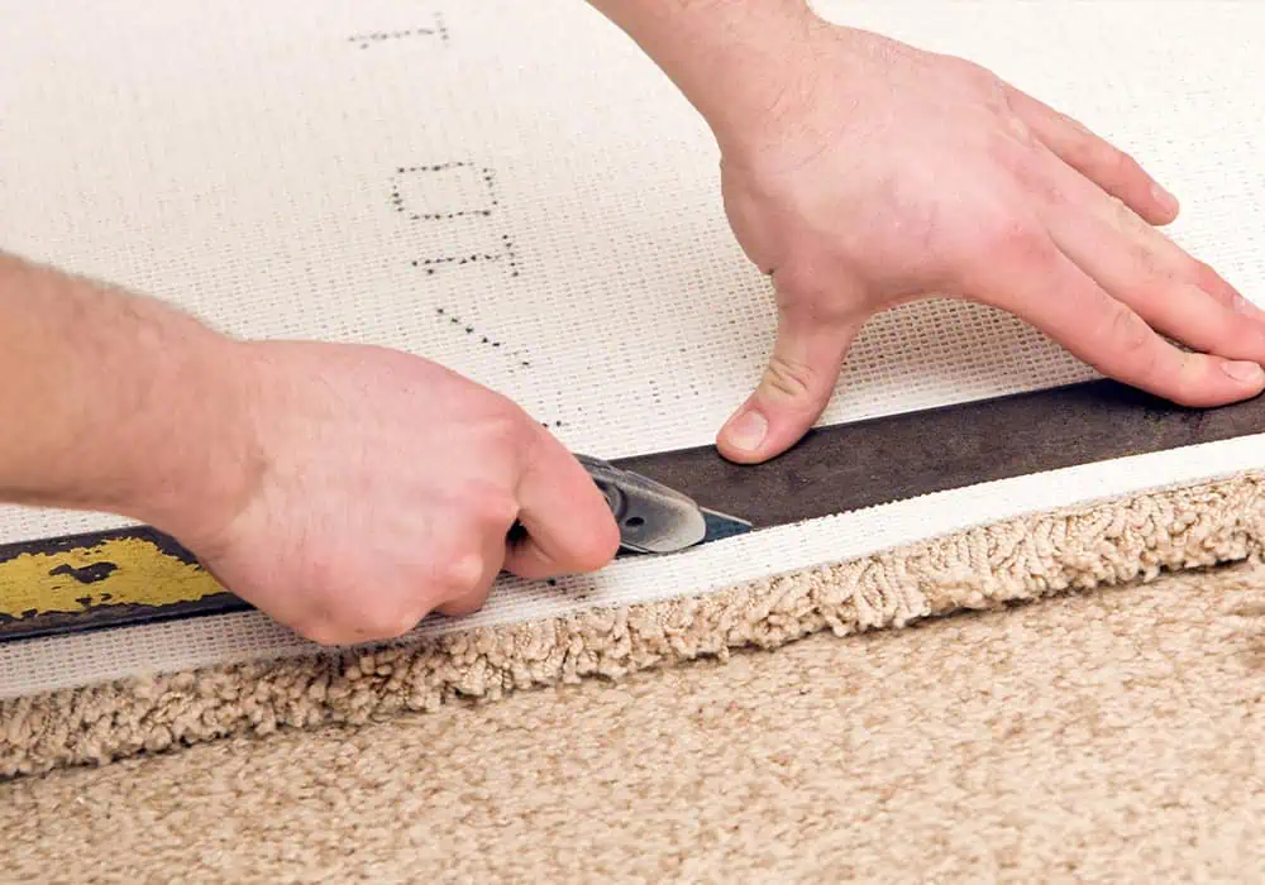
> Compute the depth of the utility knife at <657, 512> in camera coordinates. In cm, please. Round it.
About 53 centimetres.
